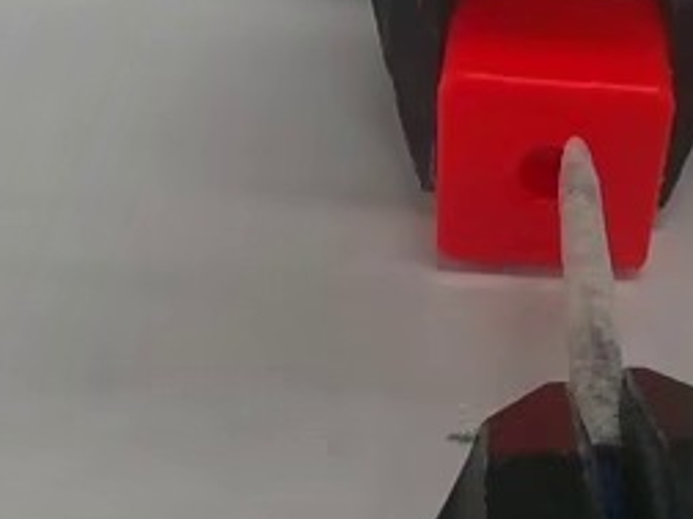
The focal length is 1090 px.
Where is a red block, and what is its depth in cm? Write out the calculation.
Location: (554, 61)
Edges: (437, 120), (668, 129)
Size in the image = √((668 - 437)² + (129 - 120)²) = 231 px
Actual size ≈ 2.8 cm
Distance from the camera = focal length · actual size / size in the image = 1090 · 2.8 / 231 = 13.2 cm
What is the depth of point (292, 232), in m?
0.15
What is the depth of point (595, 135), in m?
0.13
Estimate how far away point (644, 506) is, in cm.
7.5
